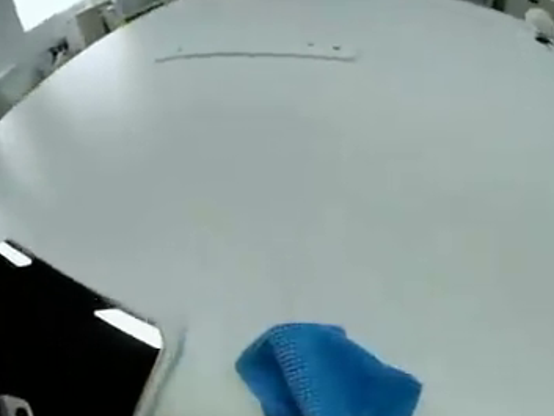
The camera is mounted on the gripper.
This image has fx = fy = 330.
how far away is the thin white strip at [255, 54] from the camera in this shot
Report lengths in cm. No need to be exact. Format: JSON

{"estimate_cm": 39}

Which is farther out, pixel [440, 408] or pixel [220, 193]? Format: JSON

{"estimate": "pixel [220, 193]"}

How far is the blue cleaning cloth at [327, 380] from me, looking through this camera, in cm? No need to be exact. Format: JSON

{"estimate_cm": 10}

